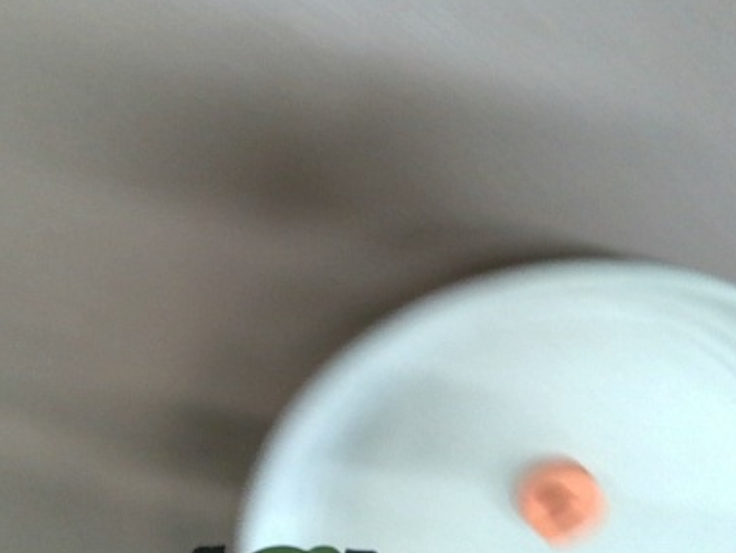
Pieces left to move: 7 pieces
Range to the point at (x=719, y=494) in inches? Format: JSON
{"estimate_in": 9.5}
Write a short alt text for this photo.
A blurry view from above of a small orange object on a round white plate, set on a grey-brown surface.
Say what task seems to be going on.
Possibly picking up or placing an orange object on a plate.
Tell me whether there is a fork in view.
No, there is no fork in view.
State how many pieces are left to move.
7 pieces
